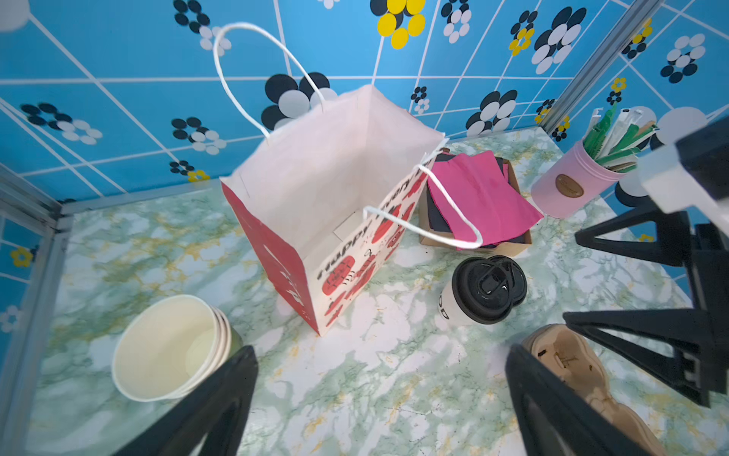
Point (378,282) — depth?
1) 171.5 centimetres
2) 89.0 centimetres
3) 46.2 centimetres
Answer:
3) 46.2 centimetres
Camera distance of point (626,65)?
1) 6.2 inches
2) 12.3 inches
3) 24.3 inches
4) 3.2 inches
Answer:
3) 24.3 inches
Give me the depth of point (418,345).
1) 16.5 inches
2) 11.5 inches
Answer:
1) 16.5 inches
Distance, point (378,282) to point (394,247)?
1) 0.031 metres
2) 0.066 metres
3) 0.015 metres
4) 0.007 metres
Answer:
2) 0.066 metres
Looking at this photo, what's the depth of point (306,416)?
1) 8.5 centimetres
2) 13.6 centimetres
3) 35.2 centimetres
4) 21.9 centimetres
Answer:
3) 35.2 centimetres
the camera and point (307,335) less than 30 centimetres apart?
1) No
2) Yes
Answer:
1) No
